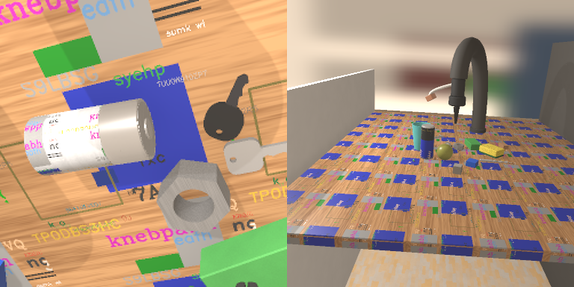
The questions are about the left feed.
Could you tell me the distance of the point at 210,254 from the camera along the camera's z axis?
254 millimetres

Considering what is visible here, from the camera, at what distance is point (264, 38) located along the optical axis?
0.193 m

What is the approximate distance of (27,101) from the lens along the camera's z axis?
23.5 cm

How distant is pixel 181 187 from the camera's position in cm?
22.0

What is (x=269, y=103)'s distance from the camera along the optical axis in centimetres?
20.8

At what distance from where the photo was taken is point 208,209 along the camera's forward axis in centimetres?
23.4

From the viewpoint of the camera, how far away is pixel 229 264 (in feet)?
0.771

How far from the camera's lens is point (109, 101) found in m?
0.225

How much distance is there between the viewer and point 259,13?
188mm
